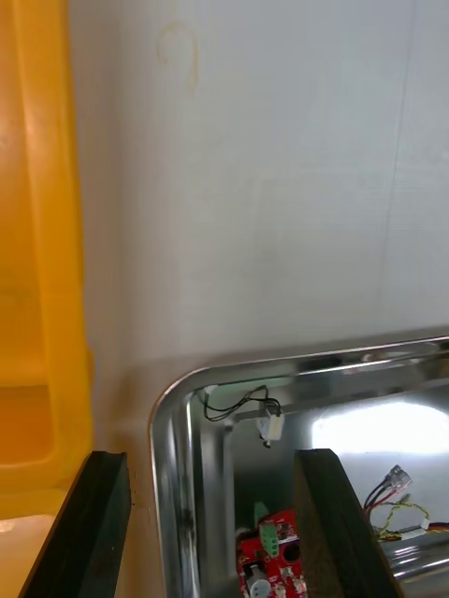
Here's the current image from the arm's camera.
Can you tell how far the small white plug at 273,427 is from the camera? 25.3 cm
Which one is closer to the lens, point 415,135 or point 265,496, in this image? Point 415,135
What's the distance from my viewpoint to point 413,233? 25.8 cm
